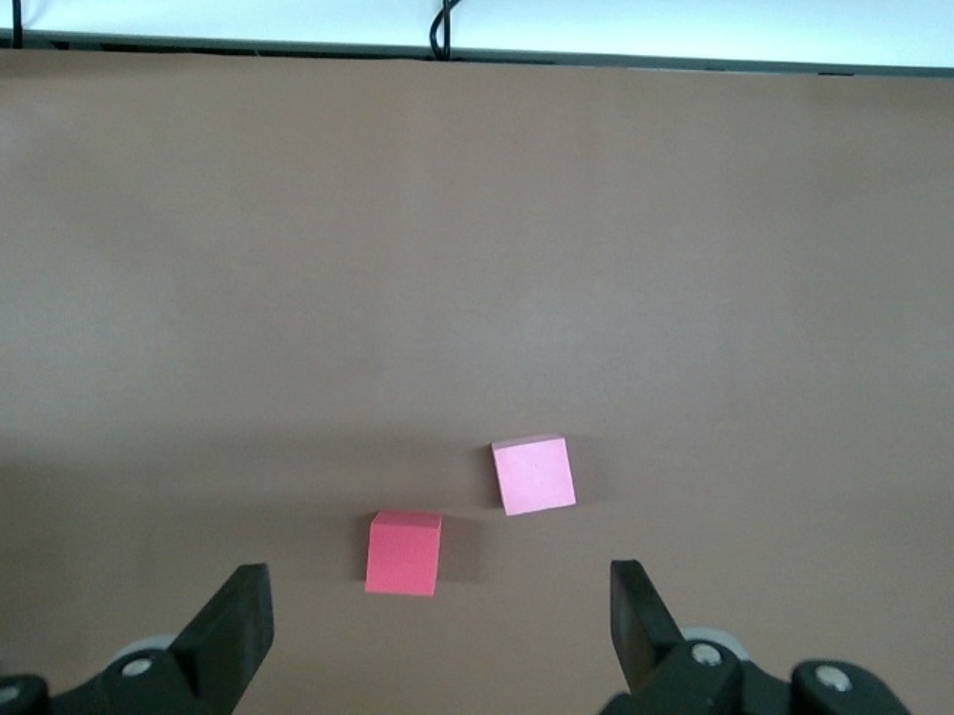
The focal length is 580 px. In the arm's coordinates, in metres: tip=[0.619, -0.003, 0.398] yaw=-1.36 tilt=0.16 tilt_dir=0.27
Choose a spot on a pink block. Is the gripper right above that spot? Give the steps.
Pink block: pixel (406, 536)
Where the gripper would land: (470, 439)
Offset right in the picture ≈ -0.056 m
Offset up in the picture ≈ -0.078 m
Picture right, in the arm's axes = (cos(yaw), sin(yaw)) = (cos(-1.36), sin(-1.36)) = (0.209, -0.978)
Picture up, in the arm's axes = (-sin(yaw), cos(yaw)) = (0.978, 0.209)
Move = offset right × picture right + offset up × picture up = -0.056 × (0.209, -0.978) + (-0.078) × (0.978, 0.209) = (-0.088, 0.038) m
Goal = tip + move = (0.619, -0.003) + (-0.088, 0.038) = (0.531, 0.035) m
Distance to move = √((-0.088)² + 0.038²) = 0.096 m
Lined up (within 0.02 m)? 0.096 ≥ 0.02, so no
